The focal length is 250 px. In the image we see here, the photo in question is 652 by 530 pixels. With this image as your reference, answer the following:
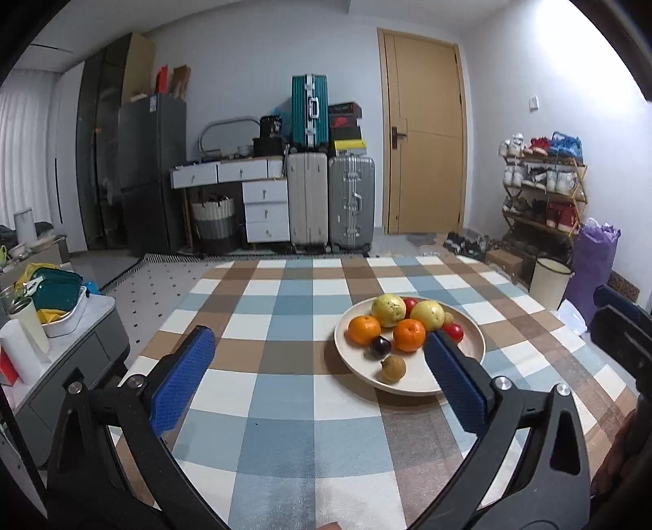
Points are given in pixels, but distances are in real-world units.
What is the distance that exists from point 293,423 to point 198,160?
8.728 ft

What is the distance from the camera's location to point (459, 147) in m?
2.375

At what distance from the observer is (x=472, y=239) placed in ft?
7.916

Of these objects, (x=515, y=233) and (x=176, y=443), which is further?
(x=515, y=233)

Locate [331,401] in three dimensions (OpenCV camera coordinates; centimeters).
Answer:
(1.5, 17.2, 26.0)

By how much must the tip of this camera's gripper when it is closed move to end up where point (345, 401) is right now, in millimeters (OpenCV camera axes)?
(31, 137, 128)

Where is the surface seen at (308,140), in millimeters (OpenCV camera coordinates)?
(-92, -997, 2010)

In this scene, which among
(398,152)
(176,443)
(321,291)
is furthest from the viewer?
(398,152)

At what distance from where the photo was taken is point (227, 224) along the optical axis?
218.0cm

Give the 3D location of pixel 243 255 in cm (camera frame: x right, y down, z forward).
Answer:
(-70.0, -0.4, 224.5)

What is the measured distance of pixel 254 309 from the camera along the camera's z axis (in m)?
0.460

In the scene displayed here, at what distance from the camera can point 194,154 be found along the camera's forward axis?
2.301 metres

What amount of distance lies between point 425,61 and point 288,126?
1.789 metres

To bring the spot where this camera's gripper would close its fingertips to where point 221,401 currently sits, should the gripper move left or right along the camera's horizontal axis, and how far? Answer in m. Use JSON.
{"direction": "left", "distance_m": 0.118}

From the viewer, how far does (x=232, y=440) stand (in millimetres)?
199

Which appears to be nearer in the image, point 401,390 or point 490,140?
point 401,390

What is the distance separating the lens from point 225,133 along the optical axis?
7.073 feet

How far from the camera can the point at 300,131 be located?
198.7 centimetres

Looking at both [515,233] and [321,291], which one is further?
[515,233]

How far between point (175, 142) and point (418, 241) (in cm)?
268.2

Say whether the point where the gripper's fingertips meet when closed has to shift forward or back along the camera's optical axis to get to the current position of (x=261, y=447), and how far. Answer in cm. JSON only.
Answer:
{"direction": "forward", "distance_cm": 6.5}

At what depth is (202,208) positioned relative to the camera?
204.3 centimetres

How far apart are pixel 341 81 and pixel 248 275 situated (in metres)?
2.423

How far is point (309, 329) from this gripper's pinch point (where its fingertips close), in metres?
0.283

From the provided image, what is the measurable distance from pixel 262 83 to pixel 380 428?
276.7 cm

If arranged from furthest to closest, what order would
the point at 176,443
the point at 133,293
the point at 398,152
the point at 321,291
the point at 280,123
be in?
the point at 398,152 > the point at 280,123 > the point at 133,293 > the point at 321,291 > the point at 176,443

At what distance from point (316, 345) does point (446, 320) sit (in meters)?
0.211
